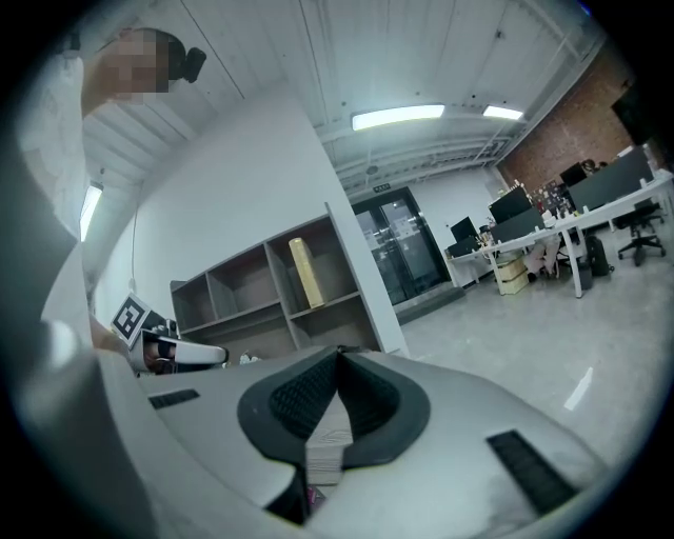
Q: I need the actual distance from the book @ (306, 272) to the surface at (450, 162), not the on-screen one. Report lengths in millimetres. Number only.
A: 4548
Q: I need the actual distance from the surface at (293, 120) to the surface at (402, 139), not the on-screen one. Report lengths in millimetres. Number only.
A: 2263
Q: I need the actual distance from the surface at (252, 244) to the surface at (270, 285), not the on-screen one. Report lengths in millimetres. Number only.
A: 220
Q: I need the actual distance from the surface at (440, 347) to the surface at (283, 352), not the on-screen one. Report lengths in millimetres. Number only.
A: 1887
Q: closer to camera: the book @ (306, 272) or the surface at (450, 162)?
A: book @ (306, 272)
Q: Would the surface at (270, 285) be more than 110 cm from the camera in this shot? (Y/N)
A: N
